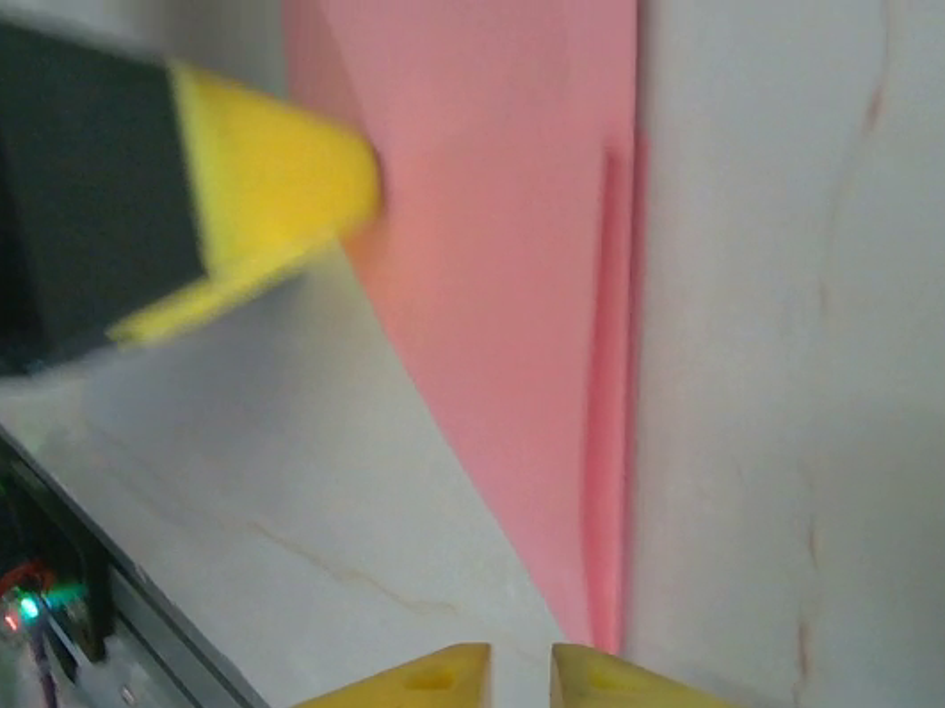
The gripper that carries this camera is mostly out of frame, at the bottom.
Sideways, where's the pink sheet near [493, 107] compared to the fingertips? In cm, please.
left by 0.5
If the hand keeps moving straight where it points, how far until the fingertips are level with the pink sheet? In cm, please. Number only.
6.6
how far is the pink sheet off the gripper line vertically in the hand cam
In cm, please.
up by 6.7
